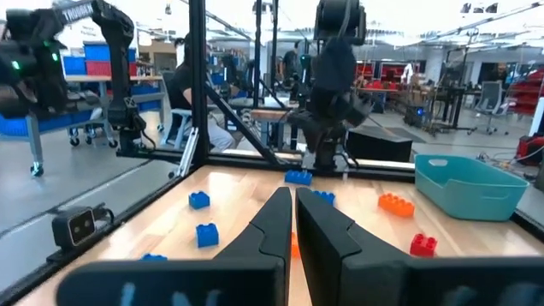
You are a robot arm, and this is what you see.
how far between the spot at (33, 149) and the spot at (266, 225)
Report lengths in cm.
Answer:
426.8
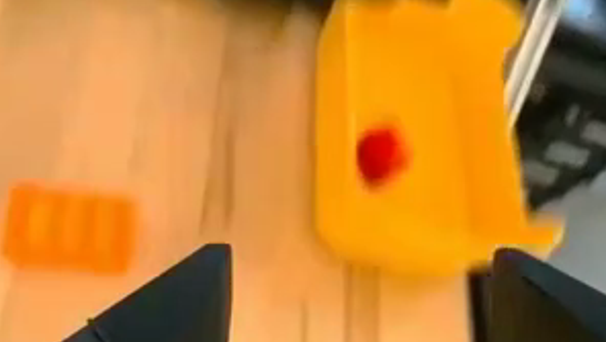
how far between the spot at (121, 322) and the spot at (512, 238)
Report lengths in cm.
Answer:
38.5
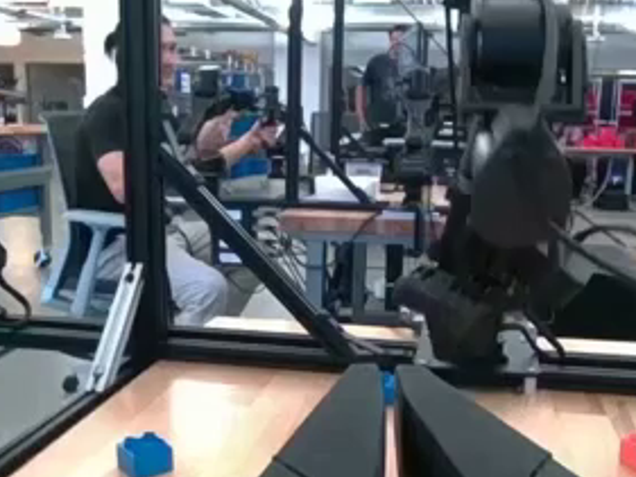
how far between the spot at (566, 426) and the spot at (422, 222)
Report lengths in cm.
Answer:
151.3
